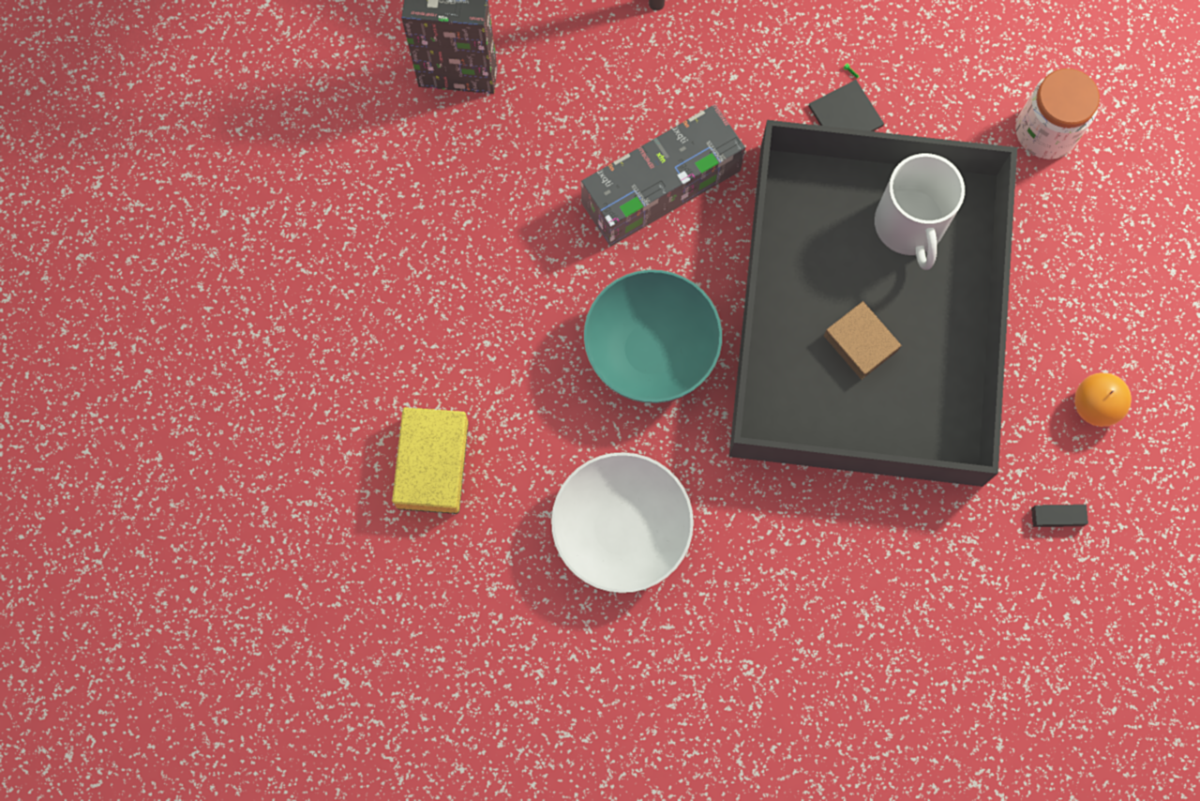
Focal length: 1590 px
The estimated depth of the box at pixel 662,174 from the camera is 1.9 m.
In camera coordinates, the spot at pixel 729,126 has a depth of 1.9 m.
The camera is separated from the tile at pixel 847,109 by 2.0 m.
